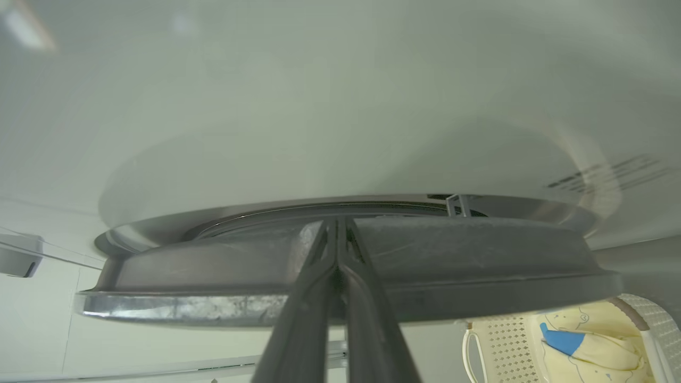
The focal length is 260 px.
Distance of the surface at column 512, row 364 relative to the surface at column 491, row 352 in meters? -> 0.050 metres
How far away from the viewer does the surface at column 512, row 364 sit in meters? -> 0.502 metres
So how far away from us is the surface at column 584, row 367 in this picture in meters? -> 0.349 metres
how far is the surface at column 551, row 342 from the surface at column 584, row 367 in real life
(Unit: meters) -> 0.047 metres
camera to the surface at column 491, row 352 distance pls
(Unit: meters) -> 0.502 metres
